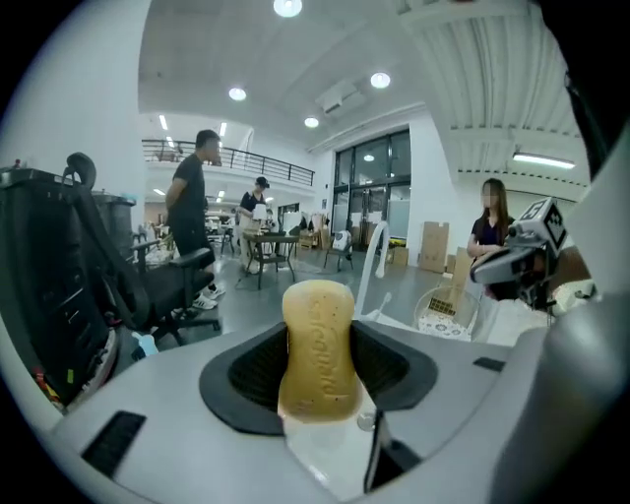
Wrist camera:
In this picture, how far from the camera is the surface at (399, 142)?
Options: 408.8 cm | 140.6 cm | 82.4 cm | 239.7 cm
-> 408.8 cm
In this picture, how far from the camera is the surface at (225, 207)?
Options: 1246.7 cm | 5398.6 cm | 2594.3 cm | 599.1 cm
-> 599.1 cm
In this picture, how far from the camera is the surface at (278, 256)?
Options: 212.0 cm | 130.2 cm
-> 212.0 cm
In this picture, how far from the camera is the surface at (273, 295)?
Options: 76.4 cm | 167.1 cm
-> 167.1 cm
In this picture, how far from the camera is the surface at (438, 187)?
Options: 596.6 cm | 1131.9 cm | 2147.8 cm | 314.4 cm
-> 314.4 cm
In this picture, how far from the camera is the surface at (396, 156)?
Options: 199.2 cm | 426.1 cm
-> 426.1 cm
